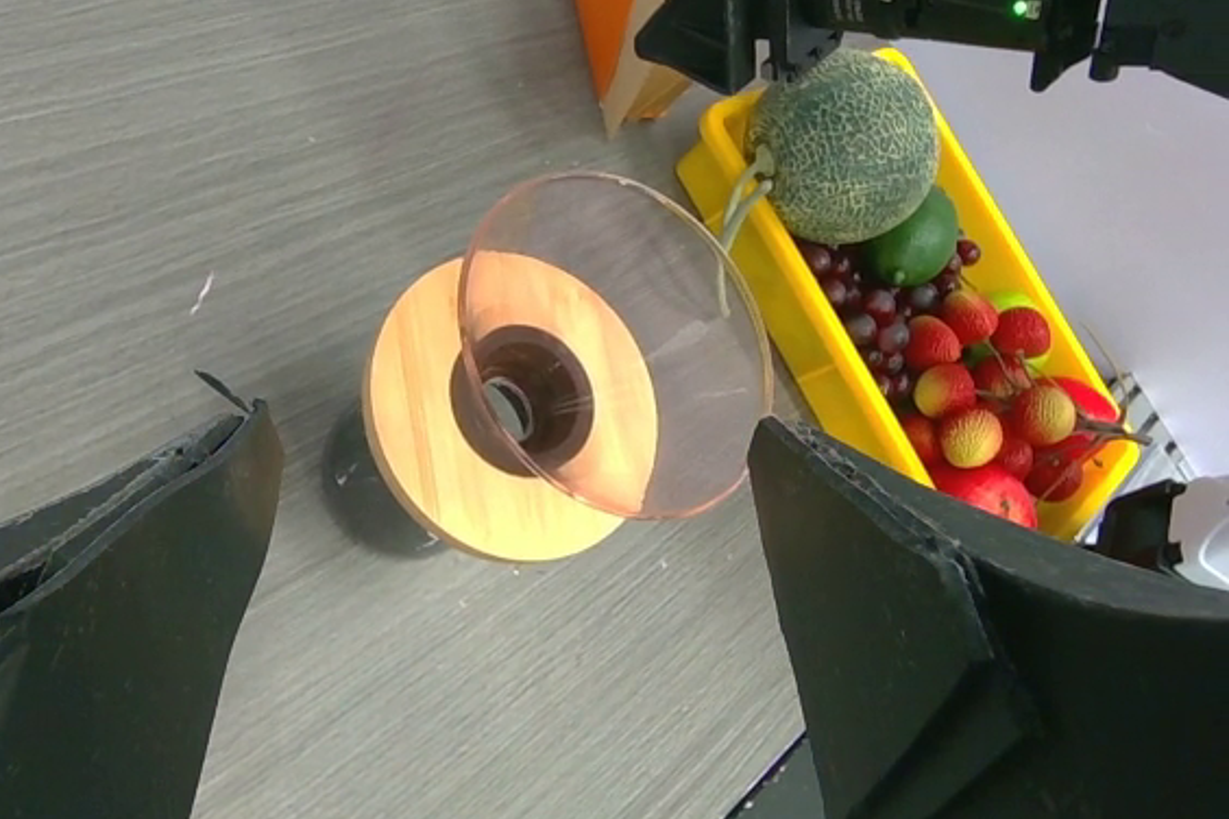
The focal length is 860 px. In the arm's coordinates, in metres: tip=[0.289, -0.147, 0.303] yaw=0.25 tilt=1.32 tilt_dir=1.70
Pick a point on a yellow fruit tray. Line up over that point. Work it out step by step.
Yellow fruit tray: pixel (848, 404)
Going straight down, the gripper lands at: (246, 606)
Offset right in the image ≈ 0.351 m
Offset up in the image ≈ 0.135 m
Image right, in the arm's axes = (cos(yaw), sin(yaw)) = (cos(0.25), sin(0.25)) = (0.969, 0.247)
Image up, in the arm's axes = (-sin(yaw), cos(yaw)) = (-0.247, 0.969)
Move = offset right * image right + offset up * image up = 0.351 * (0.969, 0.247) + 0.135 * (-0.247, 0.969) = (0.307, 0.218) m
Goal = tip + move = (0.289, -0.147) + (0.307, 0.218) = (0.596, 0.071) m
Distance to move = sqrt(0.307^2 + 0.218^2) = 0.377 m
Lined up before the move (within 0.02 m)? 0.377 >= 0.02, so no
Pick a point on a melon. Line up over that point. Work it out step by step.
Melon: pixel (844, 140)
Going straight down, the gripper lands at: (246, 606)
Offset right in the image ≈ 0.281 m
Offset up in the image ≈ 0.256 m
Image right, in the arm's axes = (cos(yaw), sin(yaw)) = (cos(0.25), sin(0.25)) = (0.969, 0.247)
Image up, in the arm's axes = (-sin(yaw), cos(yaw)) = (-0.247, 0.969)
Move = offset right * image right + offset up * image up = 0.281 * (0.969, 0.247) + 0.256 * (-0.247, 0.969) = (0.209, 0.317) m
Goal = tip + move = (0.289, -0.147) + (0.209, 0.317) = (0.498, 0.170) m
Distance to move = sqrt(0.209^2 + 0.317^2) = 0.380 m
Lined up before the move (within 0.02 m)? 0.380 >= 0.02, so no
